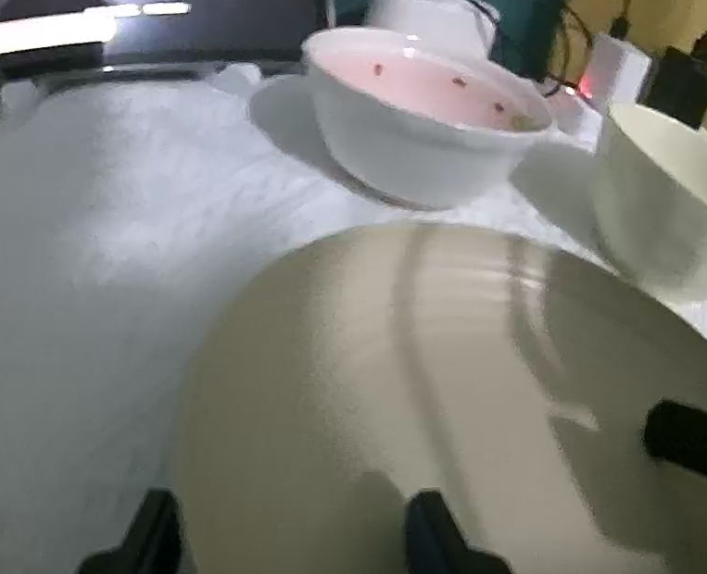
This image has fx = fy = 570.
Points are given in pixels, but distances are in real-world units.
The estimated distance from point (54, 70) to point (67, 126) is 47 mm.
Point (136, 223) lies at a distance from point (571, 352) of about 169 mm.
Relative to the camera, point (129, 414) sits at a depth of 149 mm.
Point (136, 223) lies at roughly 211 mm from the camera.
